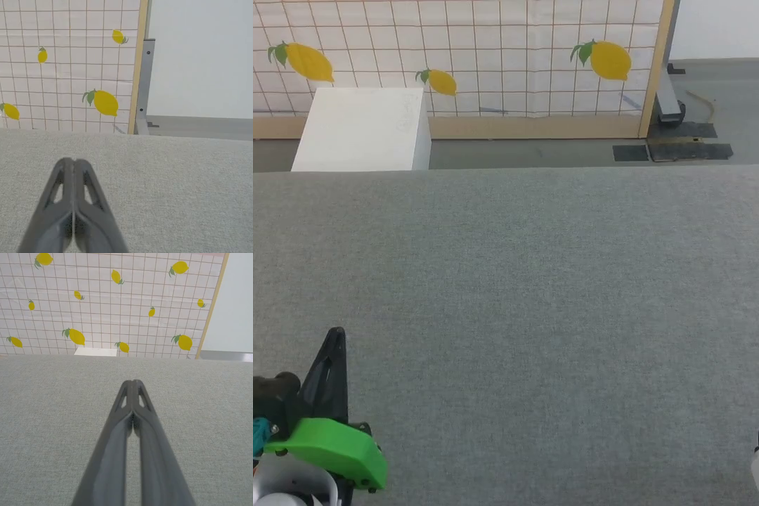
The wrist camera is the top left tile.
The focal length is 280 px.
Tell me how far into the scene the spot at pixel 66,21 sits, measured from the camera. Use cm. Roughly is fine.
About 83 cm

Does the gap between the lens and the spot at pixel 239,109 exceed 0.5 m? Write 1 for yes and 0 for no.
1

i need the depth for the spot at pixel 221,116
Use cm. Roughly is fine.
About 116 cm

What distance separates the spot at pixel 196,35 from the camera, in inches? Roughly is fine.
About 40 in

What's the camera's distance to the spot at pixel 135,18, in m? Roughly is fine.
About 0.84 m

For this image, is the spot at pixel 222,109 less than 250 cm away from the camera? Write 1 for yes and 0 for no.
1

